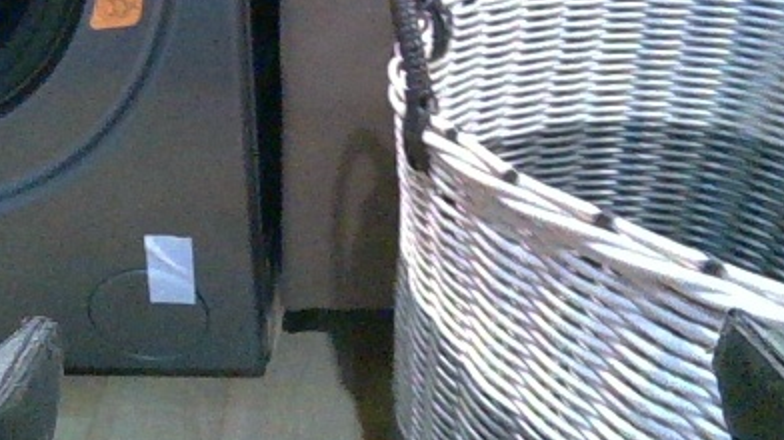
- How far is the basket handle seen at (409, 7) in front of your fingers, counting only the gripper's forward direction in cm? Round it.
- 31 cm.
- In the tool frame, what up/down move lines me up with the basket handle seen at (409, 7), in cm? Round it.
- Down: 7 cm.
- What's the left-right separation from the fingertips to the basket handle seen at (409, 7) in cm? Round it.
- Right: 4 cm.
